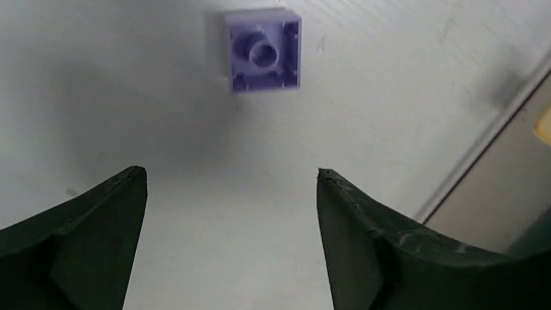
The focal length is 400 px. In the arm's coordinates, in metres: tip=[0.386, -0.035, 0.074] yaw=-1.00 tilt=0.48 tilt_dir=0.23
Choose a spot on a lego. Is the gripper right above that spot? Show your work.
Lego: pixel (264, 37)
Where the gripper would land: (214, 114)
Gap right in the image ≈ 0.021 m
Gap up in the image ≈ 0.044 m
Image right, in the arm's axes = (cos(yaw), sin(yaw)) = (cos(-1.00), sin(-1.00)) = (0.540, -0.841)
Image up, in the arm's axes = (-sin(yaw), cos(yaw)) = (0.841, 0.540)
Move = gap right × image right + gap up × image up = 0.021 × (0.540, -0.841) + 0.044 × (0.841, 0.540) = (0.048, 0.006) m
Target = tip + move = (0.386, -0.035) + (0.048, 0.006) = (0.434, -0.029) m
Length of the move = √(0.048² + 0.006²) = 0.048 m
Lined up (within 0.02 m)? 0.048 ≥ 0.02, so no
